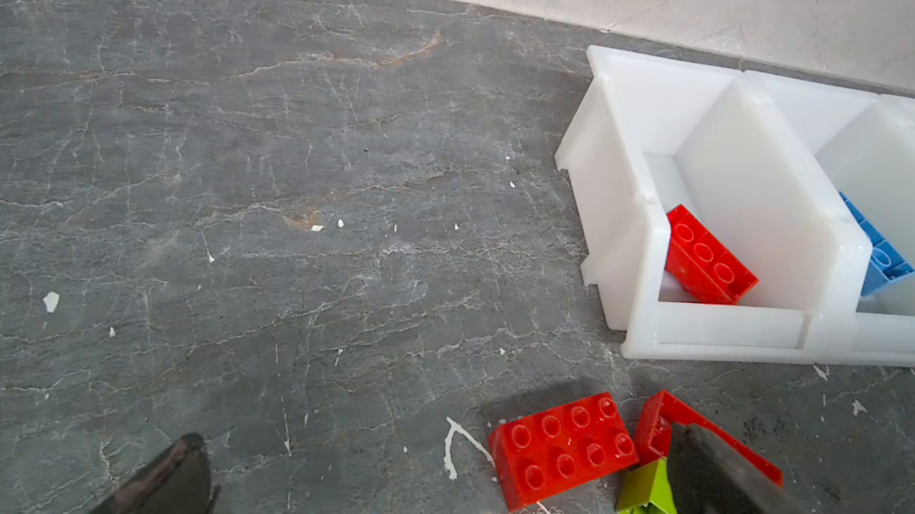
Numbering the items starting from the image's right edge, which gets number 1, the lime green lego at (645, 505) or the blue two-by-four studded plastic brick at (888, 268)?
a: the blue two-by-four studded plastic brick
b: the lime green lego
a
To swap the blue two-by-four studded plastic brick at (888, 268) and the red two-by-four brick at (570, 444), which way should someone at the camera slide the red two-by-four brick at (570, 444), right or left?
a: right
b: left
a
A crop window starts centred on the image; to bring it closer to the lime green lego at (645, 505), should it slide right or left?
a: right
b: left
a
